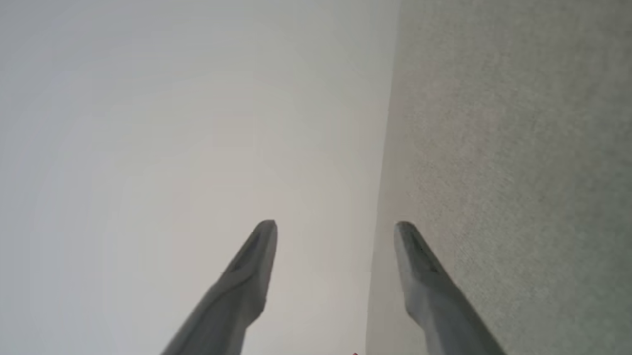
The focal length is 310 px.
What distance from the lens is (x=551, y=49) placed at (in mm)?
128

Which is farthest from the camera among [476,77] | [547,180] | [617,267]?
[476,77]

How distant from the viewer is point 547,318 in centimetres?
13.8

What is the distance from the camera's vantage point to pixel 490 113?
17.3 cm

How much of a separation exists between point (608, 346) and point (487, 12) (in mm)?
172

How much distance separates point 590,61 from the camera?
0.363ft

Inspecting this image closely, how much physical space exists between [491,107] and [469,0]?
75mm

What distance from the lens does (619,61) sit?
0.10 m

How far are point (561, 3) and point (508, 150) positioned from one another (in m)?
0.07

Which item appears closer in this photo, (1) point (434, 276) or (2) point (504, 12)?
(1) point (434, 276)

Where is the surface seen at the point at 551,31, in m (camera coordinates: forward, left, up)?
(0.128, -0.102, 0.064)

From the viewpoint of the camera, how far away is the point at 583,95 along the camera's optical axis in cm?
11.4

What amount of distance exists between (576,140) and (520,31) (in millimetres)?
63

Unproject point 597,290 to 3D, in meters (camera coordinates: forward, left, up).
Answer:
(0.113, -0.108, -0.044)

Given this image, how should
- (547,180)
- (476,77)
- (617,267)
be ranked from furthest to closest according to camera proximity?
(476,77) > (547,180) > (617,267)

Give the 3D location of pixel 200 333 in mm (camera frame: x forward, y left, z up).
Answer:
(70, 25, -34)

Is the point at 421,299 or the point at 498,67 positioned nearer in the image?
the point at 421,299

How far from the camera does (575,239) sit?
0.12m

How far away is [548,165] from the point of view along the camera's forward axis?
0.439 feet

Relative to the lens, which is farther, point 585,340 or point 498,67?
point 498,67

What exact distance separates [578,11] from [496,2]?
59 mm

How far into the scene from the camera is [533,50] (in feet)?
0.46
